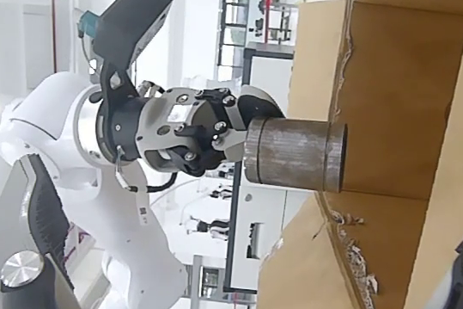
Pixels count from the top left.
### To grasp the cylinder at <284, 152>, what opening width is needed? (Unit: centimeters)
5.0 cm, roughly.

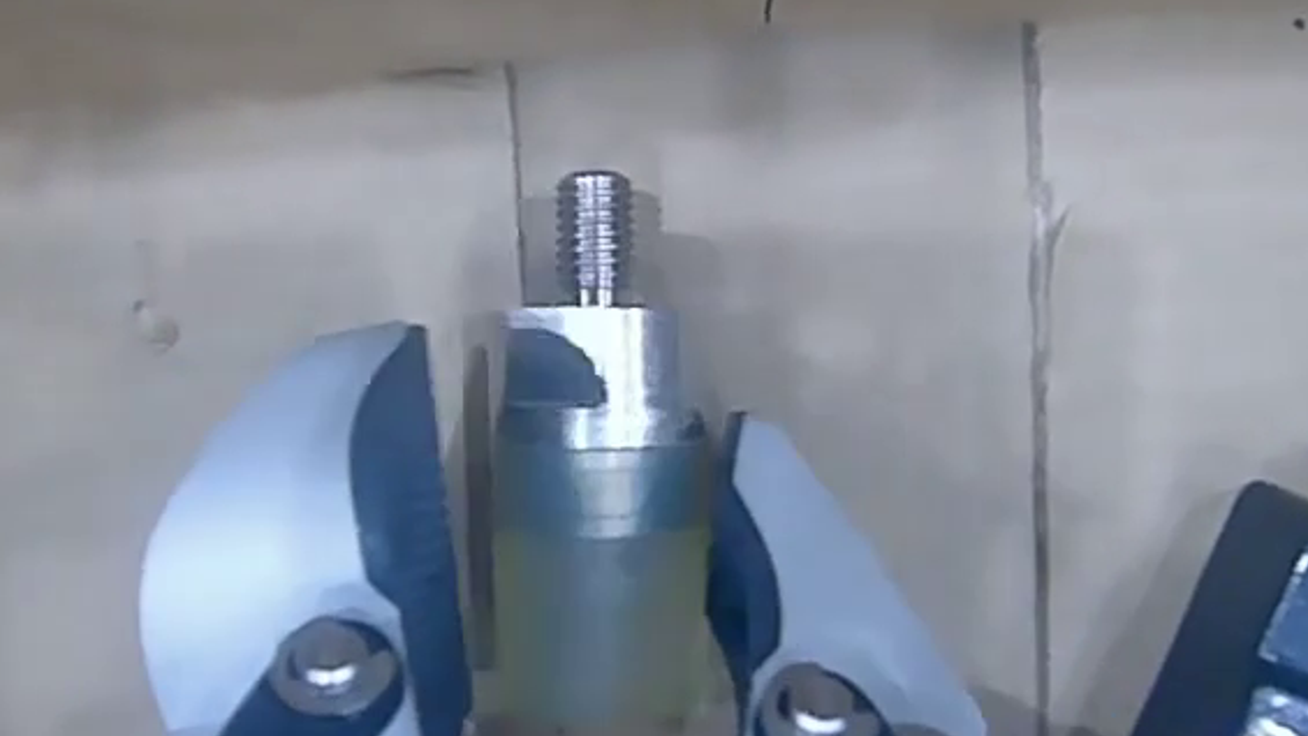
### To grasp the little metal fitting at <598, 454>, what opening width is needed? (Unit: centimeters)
2.3 cm, roughly.

